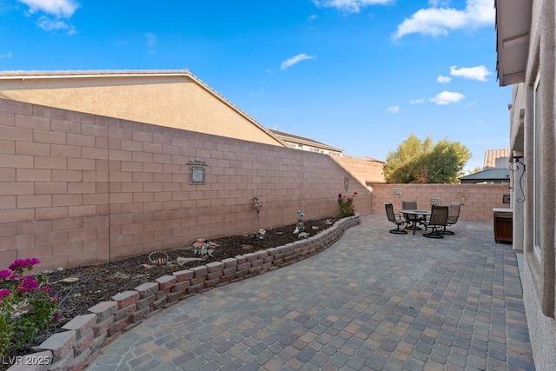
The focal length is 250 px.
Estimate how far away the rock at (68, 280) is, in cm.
351.5
